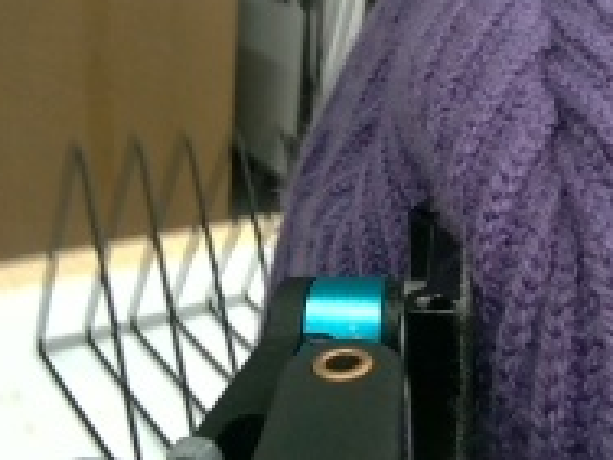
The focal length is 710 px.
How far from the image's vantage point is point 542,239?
0.09 meters

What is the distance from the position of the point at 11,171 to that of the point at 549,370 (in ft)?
6.83

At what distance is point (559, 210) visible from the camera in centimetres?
8.6

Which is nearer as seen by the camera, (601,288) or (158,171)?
(601,288)

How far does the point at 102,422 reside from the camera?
478 millimetres

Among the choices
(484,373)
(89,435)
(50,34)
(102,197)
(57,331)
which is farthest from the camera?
(102,197)

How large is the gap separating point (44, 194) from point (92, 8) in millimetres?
509

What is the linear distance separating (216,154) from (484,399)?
2173 millimetres

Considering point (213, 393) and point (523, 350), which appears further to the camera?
point (213, 393)

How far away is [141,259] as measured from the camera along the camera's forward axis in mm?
720

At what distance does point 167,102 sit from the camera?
210.2cm

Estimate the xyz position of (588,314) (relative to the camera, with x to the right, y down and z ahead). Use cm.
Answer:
(3.4, 1.0, 8.1)

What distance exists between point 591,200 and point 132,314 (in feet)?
1.80

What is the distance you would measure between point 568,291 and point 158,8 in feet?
6.69

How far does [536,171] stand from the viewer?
8.8 cm

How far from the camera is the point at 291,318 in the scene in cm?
8.5

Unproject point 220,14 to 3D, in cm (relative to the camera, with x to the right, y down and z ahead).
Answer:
(-22.8, -60.2, 206.9)

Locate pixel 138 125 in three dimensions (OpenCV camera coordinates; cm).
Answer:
(-44.4, -28.8, 209.3)

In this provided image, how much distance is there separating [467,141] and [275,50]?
236.6 centimetres

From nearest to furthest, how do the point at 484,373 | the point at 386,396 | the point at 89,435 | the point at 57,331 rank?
1. the point at 386,396
2. the point at 484,373
3. the point at 89,435
4. the point at 57,331

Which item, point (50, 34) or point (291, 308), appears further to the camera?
point (50, 34)

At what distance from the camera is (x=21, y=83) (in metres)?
1.93

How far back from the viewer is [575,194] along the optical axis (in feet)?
0.28
